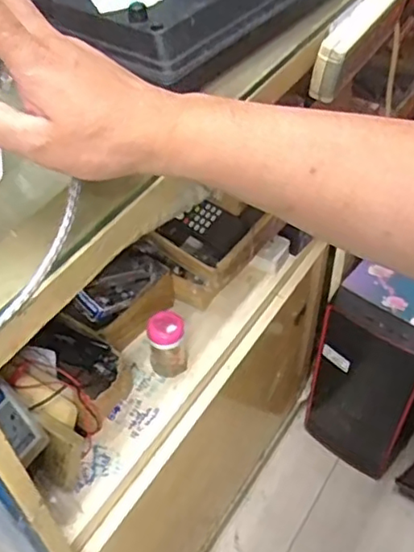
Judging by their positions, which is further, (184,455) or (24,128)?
(184,455)

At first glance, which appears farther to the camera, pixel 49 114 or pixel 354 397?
pixel 354 397

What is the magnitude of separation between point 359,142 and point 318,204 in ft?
0.14

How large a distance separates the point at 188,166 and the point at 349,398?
85.2cm

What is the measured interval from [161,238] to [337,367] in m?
0.48

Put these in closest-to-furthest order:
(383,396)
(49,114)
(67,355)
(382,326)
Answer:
(49,114) < (67,355) < (382,326) < (383,396)

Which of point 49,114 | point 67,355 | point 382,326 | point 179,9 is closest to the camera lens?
point 49,114

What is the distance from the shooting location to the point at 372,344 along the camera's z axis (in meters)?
1.01

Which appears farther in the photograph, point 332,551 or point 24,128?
point 332,551

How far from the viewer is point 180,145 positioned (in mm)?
358

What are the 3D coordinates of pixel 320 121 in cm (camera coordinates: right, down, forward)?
(6.8, -9.3, 36.6)

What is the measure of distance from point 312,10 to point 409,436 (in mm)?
888

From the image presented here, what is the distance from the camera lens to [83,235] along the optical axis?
0.41 m

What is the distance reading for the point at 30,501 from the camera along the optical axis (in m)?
0.47

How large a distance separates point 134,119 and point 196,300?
48.7 centimetres

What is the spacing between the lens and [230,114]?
36.5 centimetres

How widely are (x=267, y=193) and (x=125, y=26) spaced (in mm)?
255

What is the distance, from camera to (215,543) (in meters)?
1.14

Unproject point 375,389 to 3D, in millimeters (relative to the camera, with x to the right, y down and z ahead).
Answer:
(301, 204, 1093)

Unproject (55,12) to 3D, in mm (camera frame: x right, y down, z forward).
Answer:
(-144, -250, 569)

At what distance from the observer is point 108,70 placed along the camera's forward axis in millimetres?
371

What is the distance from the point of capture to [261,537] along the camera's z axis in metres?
1.16

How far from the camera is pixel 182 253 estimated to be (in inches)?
28.97
